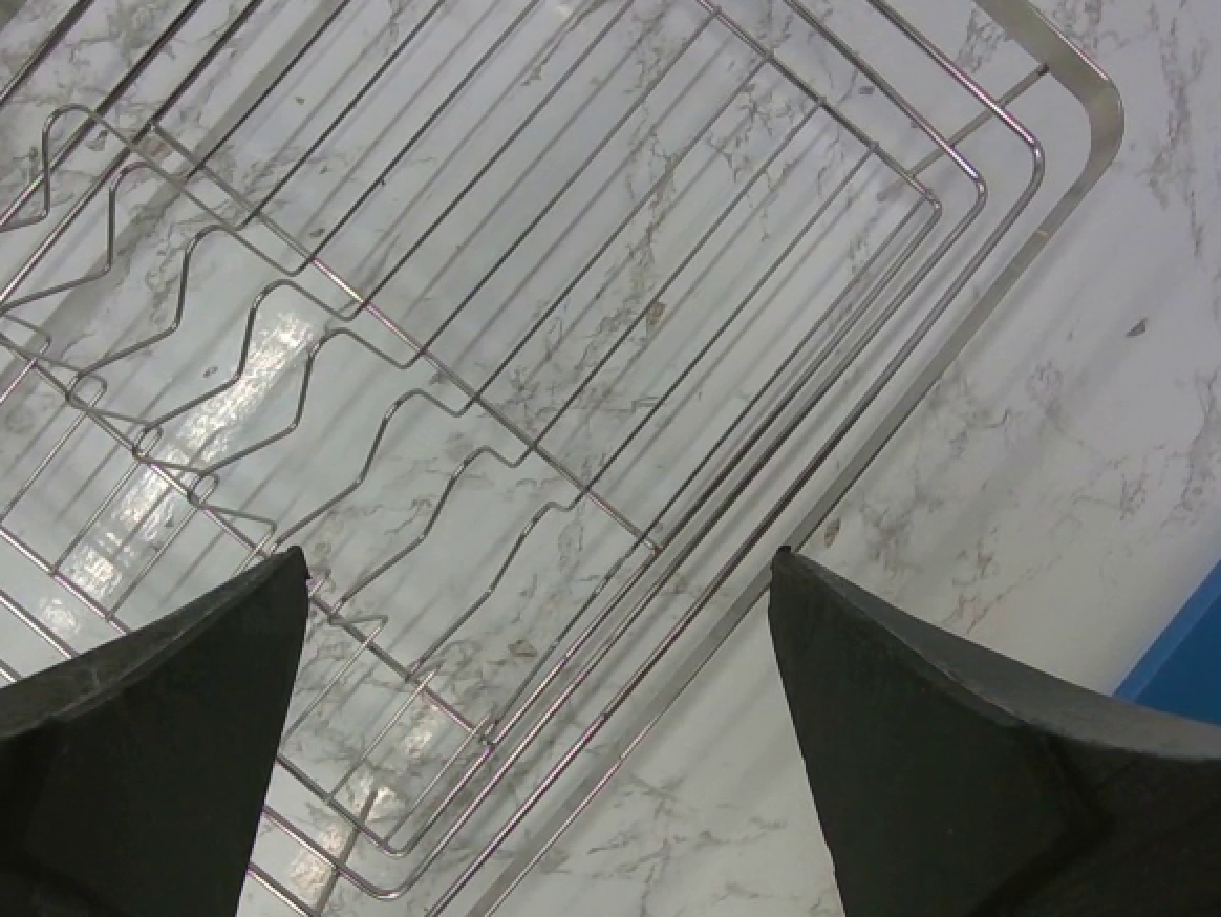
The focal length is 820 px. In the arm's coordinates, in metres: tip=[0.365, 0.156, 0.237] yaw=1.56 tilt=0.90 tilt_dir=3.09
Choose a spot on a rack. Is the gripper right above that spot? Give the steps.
Rack: at (515, 286)
Where the gripper would land: (517, 523)
Gap right in the picture ~ 0.000 m
Gap up in the picture ~ 0.106 m
Picture right, in the arm's axes = (cos(yaw), sin(yaw)) = (cos(1.56), sin(1.56)) = (0.011, 1.000)
Picture up, in the arm's axes = (-sin(yaw), cos(yaw)) = (-1.000, 0.011)
Move = gap right * picture right + gap up * picture up = 0.000 * (0.011, 1.000) + 0.106 * (-1.000, 0.011) = (-0.106, 0.001) m
New position = tip + move = (0.365, 0.156) + (-0.106, 0.001) = (0.259, 0.157) m
Length of the move = sqrt((-0.106)**2 + 0.001**2) = 0.106 m
Lined up (within 0.02 m)? 0.106 >= 0.02, so no
